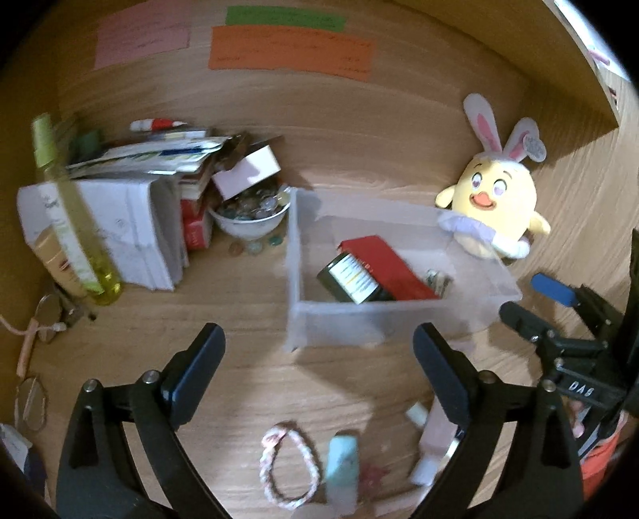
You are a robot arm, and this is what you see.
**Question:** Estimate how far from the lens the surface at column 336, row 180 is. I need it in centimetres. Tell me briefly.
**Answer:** It's 36.7 centimetres away.

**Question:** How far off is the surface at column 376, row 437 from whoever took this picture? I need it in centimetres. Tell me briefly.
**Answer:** Depth: 16.4 centimetres.

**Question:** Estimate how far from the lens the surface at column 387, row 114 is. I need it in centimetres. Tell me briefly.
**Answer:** It's roughly 30.2 centimetres from the lens.

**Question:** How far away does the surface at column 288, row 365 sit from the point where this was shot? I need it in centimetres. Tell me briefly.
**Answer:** Depth: 20.6 centimetres.

